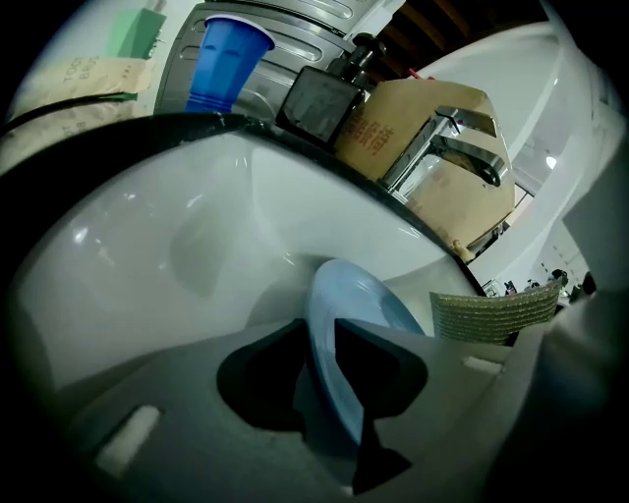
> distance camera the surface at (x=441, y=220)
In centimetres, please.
34.1 centimetres
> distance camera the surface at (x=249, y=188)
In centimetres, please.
13.6 centimetres
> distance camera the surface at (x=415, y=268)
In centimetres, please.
26.5 centimetres
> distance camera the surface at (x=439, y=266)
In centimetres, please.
26.6 centimetres
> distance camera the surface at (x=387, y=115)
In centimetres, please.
31.5 centimetres
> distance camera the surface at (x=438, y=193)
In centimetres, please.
27.6 centimetres
